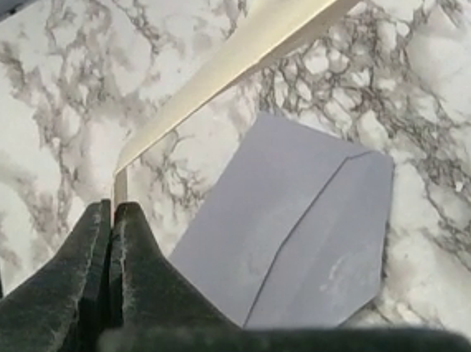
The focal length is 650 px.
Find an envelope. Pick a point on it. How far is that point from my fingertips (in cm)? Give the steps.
Where the fingertips would meet: at (118, 215), depth ≈ 14.9 cm
Envelope: at (280, 248), depth ≈ 52.7 cm
Ahead = object depth - fingertip depth = 52.7 - 14.9 = 37.8 cm
Right of the fingertips ≈ 11.7 cm
Down from the fingertips ≈ 7.7 cm
Total distance = √(ahead² + right² + down²) = √(37.8² + 11.7² + 7.7²) = 40.3 cm
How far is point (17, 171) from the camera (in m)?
0.691
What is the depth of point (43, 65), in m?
0.761
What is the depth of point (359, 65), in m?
0.589
